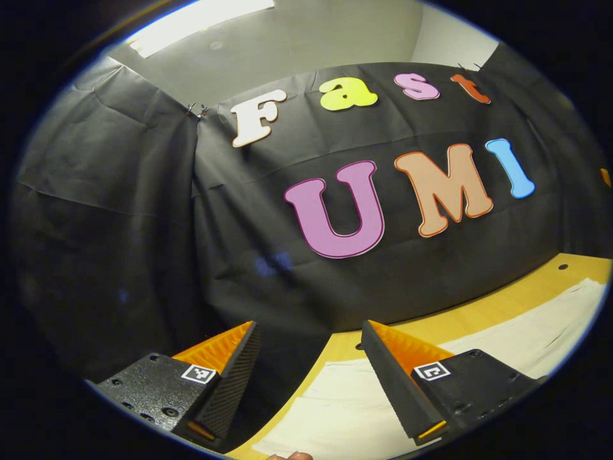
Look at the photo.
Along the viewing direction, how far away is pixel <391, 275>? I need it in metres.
0.623
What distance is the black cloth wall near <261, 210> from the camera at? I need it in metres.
0.732
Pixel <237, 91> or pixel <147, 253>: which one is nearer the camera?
pixel <147, 253>
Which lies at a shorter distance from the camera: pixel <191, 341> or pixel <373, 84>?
pixel <191, 341>
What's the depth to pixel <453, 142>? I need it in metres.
0.556
